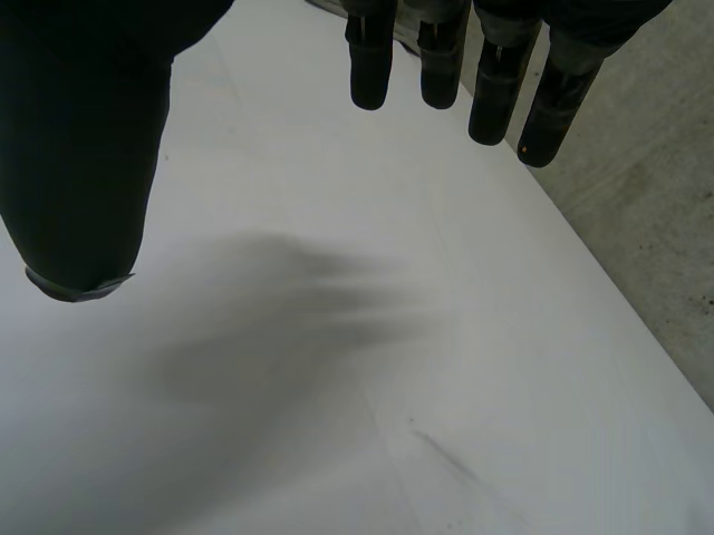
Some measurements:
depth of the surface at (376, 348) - 241 millimeters.
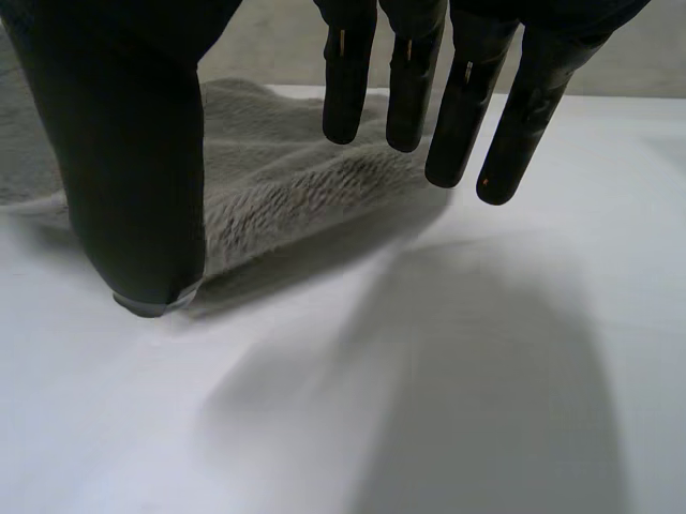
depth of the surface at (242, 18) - 743 millimeters.
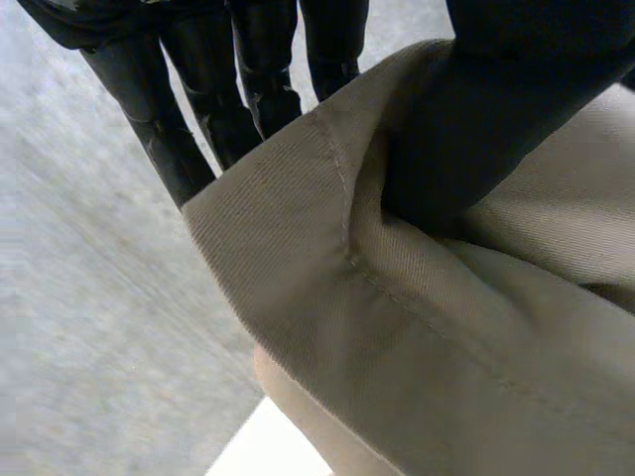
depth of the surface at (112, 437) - 589 millimeters.
